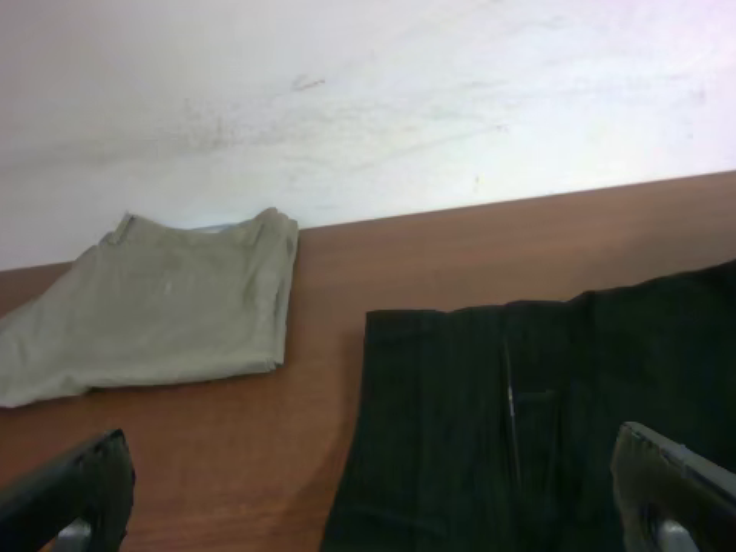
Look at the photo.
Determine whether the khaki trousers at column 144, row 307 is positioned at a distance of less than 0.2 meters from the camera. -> no
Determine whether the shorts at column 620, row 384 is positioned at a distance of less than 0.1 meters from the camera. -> no
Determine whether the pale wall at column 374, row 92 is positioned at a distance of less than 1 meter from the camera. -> yes
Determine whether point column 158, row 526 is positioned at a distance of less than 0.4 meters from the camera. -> yes
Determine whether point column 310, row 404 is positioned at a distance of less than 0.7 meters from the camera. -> yes
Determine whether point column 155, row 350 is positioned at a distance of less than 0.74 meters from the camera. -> yes
